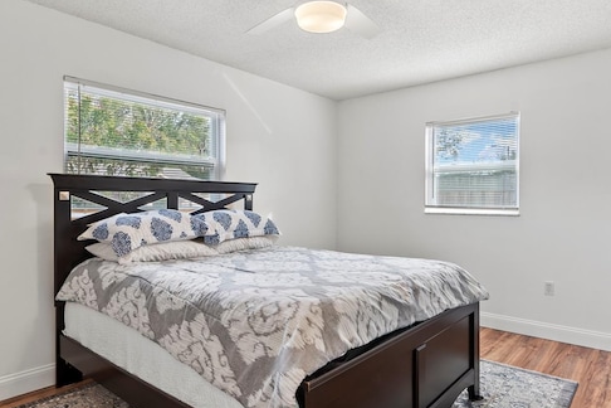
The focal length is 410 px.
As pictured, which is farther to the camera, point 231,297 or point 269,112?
point 269,112

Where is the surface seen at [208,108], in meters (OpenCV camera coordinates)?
(-0.86, -0.84, 3.65)

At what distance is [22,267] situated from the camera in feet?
8.58

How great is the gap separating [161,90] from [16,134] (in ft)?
3.52

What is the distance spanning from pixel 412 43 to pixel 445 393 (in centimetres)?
249

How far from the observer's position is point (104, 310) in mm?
2239

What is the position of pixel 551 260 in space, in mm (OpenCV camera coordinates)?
(2146, 489, 3494)

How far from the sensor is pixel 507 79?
3.73 m

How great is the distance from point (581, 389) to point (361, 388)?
1.86 metres

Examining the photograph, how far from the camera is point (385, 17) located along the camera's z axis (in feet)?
9.05

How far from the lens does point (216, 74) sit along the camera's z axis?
12.2ft

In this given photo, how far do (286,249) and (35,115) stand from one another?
1887 millimetres

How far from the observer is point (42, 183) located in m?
2.70

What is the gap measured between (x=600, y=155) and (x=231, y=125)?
315 cm

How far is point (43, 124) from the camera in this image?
8.91 ft

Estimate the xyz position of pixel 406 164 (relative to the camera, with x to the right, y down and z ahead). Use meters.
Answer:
(1.11, -0.43, 4.44)

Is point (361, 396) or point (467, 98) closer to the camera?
point (361, 396)

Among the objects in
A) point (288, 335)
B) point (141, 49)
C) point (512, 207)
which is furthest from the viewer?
point (512, 207)

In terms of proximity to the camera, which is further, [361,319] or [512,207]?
[512,207]

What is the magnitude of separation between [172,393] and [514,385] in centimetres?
210

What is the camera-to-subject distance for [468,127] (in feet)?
13.4

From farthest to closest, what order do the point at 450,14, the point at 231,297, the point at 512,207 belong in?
the point at 512,207 → the point at 450,14 → the point at 231,297

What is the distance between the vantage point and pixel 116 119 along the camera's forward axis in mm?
3134
